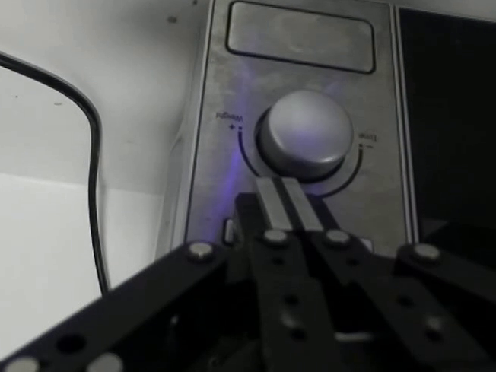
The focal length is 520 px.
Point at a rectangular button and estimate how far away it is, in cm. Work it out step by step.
Position in the image: (284, 33)
Edges: (229, 25), (373, 47)
Span in the image = sqrt((373 - 229)^2 + (47 - 25)^2) = 146 px
Real span ≈ 5.9 cm
Distance from the camera = focal length * real span / span in the image = 520 * 5.9 / 146 = 21.0 cm
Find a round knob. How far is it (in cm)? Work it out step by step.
Position in the image: (305, 135)
Edges: (265, 115), (344, 155)
Span in the image = sqrt((344 - 265)^2 + (155 - 115)^2) = 89 px
Real span ≈ 3.0 cm
Distance from the camera = focal length * real span / span in the image = 520 * 3.0 / 89 = 17.5 cm
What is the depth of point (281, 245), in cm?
11.9
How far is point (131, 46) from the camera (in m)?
0.292
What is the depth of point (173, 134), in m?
0.381
